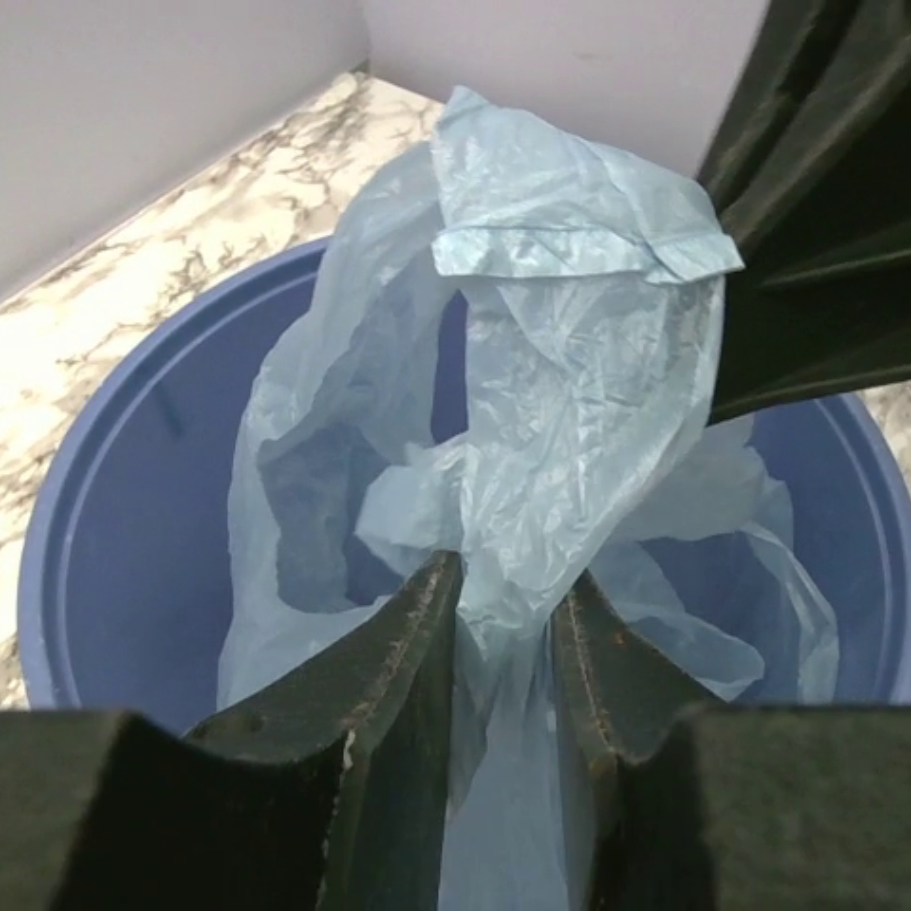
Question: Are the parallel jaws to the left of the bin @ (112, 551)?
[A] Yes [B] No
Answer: B

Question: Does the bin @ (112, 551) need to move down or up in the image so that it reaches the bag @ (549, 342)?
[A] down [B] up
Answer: B

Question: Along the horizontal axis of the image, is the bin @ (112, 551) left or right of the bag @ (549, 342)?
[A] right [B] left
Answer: B

